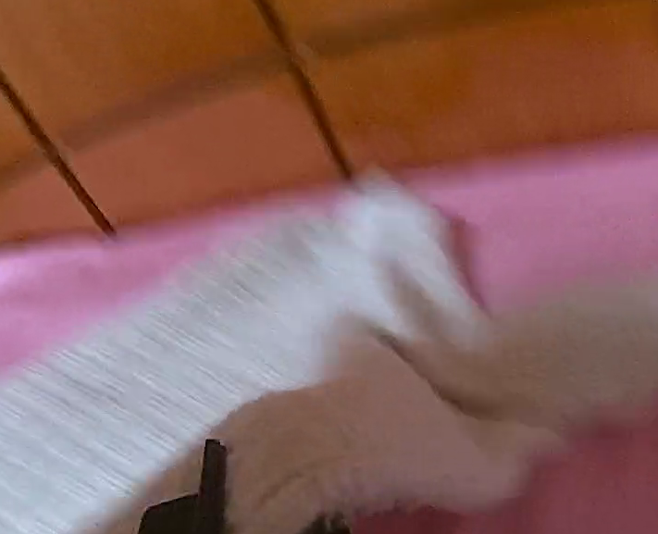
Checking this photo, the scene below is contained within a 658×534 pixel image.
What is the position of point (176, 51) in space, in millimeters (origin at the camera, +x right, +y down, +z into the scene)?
(-153, -231, 559)

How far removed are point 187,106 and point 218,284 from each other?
0.819 ft

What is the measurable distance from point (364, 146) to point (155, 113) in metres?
0.239

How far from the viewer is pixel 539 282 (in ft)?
1.346

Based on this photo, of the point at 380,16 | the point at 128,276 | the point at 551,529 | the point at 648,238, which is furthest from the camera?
the point at 128,276

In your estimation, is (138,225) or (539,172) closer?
(539,172)

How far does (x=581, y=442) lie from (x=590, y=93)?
347 mm

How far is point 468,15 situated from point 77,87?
1.463ft

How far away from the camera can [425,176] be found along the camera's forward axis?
1.929 feet

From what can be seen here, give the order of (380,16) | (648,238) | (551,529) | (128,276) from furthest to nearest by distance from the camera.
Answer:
(128,276) > (380,16) > (648,238) > (551,529)

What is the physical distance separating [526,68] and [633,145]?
0.433 ft

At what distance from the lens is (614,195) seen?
17.89 inches

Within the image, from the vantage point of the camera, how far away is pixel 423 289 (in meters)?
0.404

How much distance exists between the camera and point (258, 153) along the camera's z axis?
628mm

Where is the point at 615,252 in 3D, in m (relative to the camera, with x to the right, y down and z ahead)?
(0.223, -0.016, 0.402)

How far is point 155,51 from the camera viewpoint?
56.3 centimetres

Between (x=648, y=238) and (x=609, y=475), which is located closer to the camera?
(x=609, y=475)

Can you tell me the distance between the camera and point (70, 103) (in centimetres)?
62.6

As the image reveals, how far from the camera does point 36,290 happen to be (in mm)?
744

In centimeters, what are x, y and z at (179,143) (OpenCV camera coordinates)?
(-17.1, -14.6, 64.0)

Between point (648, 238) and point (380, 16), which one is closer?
point (648, 238)

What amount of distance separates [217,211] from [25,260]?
36.5 centimetres

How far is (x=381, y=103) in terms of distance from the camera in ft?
1.816
